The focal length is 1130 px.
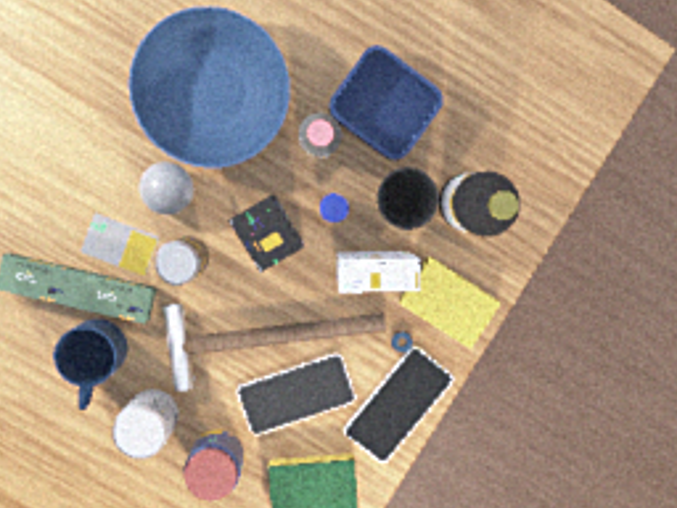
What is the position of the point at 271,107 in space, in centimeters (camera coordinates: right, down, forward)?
(-8.4, -18.5, 146.3)

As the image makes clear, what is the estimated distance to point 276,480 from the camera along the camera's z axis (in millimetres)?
1474

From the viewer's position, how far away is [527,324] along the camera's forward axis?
220.8 cm

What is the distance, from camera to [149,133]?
1424 mm

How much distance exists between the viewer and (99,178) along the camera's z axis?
1.487m

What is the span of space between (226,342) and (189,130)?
274 mm

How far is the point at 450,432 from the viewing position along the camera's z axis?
221.7cm

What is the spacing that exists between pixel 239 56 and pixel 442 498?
3.618 feet

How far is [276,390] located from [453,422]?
2.608ft

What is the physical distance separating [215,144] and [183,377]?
302 mm

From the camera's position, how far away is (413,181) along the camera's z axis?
147.7cm

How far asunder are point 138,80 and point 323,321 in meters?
0.378

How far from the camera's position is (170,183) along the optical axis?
1.425 meters

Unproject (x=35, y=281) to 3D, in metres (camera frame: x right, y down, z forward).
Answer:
(-0.377, 0.036, 1.456)

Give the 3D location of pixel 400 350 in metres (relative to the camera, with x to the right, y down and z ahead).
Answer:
(0.083, 0.128, 1.497)

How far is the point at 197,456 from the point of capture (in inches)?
54.96

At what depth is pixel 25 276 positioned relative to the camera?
57.31 inches
